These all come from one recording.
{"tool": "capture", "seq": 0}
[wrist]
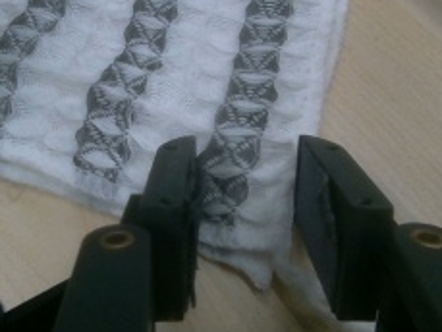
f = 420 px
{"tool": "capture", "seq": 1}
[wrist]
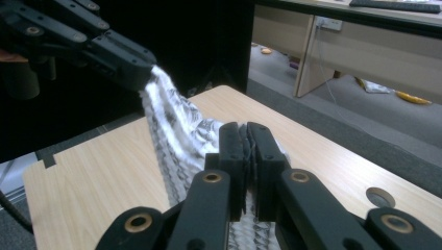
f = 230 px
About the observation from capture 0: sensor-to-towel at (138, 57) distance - 4.9 inches
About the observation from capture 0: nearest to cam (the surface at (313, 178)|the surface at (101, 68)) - the surface at (313, 178)
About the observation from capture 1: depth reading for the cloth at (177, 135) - 5.3 inches
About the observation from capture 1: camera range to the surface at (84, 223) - 15.5 inches
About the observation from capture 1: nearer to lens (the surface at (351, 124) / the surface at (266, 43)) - the surface at (351, 124)
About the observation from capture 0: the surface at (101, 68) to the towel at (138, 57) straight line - 0.5 inches
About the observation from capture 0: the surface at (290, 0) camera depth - 5.2 inches
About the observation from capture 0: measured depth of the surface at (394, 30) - 5.2 inches
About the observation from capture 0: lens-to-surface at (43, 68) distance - 4.9 inches
